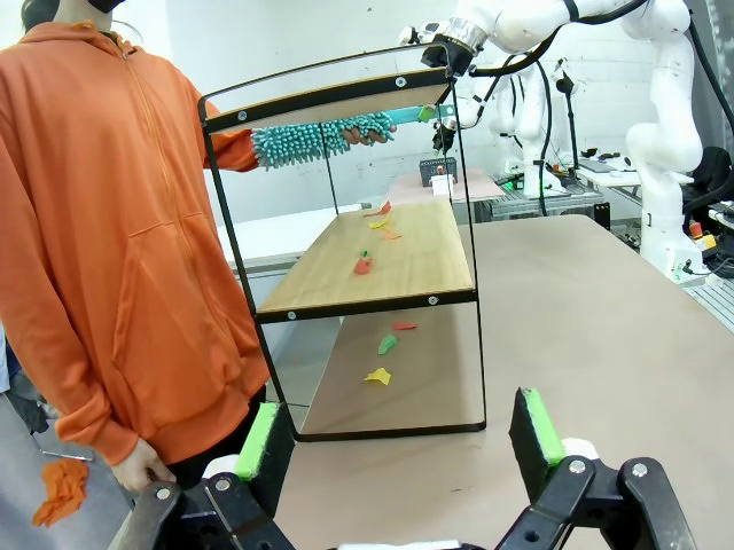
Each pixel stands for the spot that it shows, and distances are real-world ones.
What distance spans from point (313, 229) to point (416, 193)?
0.909 metres

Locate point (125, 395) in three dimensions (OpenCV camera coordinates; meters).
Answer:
(-0.329, 0.156, 0.484)

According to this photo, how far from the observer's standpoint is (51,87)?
14.24 inches

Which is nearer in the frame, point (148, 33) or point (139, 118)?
point (139, 118)

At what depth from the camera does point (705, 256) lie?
2.922 ft

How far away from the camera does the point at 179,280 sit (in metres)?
0.546

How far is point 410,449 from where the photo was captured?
393 millimetres

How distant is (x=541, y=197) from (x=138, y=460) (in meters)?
1.902

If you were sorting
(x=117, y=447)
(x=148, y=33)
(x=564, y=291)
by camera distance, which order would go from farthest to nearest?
(x=148, y=33), (x=564, y=291), (x=117, y=447)

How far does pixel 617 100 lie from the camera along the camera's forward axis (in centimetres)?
314.2

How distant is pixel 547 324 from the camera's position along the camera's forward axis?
565 mm

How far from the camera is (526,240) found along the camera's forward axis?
919 mm

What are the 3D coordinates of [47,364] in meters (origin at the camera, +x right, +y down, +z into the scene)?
(-0.385, 0.101, 0.387)

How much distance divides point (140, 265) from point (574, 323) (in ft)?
1.991

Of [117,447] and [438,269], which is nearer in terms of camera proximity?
[438,269]

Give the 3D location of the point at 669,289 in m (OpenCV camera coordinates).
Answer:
(0.514, 0.014, 0.580)

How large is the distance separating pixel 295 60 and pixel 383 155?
117.2cm

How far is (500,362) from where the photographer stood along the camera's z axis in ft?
1.652

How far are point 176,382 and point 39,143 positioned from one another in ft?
1.217

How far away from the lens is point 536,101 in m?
1.735

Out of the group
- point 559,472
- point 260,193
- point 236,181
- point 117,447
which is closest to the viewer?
point 559,472

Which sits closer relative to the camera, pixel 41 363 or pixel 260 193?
pixel 41 363

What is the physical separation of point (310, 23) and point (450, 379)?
11.791 ft
